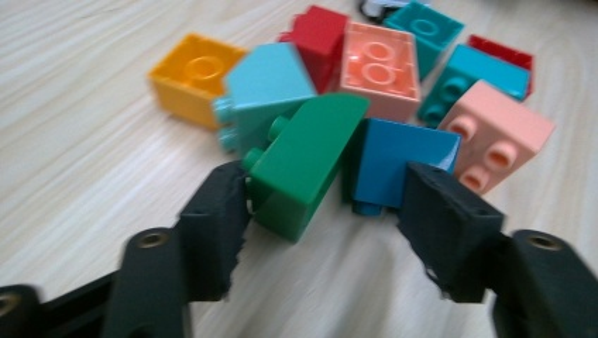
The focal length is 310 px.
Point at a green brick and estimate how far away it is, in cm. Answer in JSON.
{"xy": [294, 169], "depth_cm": 8.6}
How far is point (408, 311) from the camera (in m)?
0.102
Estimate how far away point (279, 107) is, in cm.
10.3
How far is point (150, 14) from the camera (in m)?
0.174
